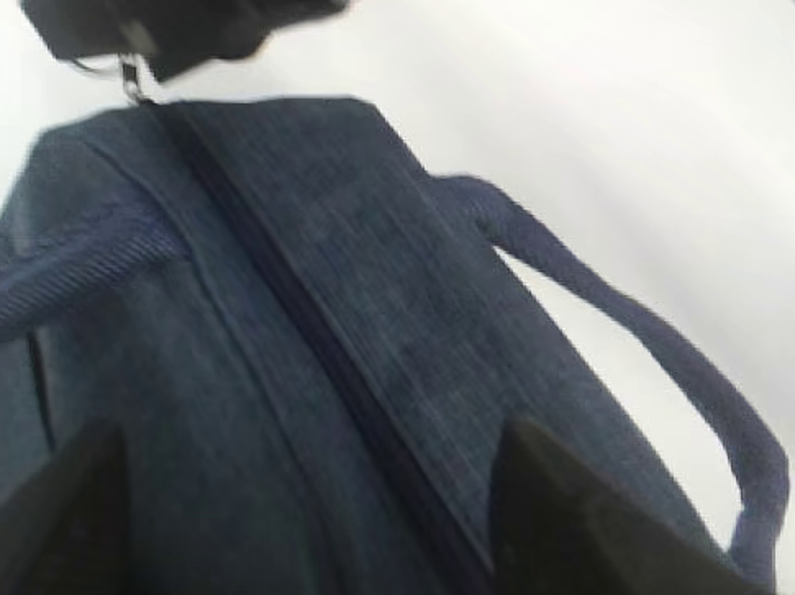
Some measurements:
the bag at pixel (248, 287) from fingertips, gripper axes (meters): 0.01 to the left, 0.02 up and 0.03 forward
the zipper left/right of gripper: right
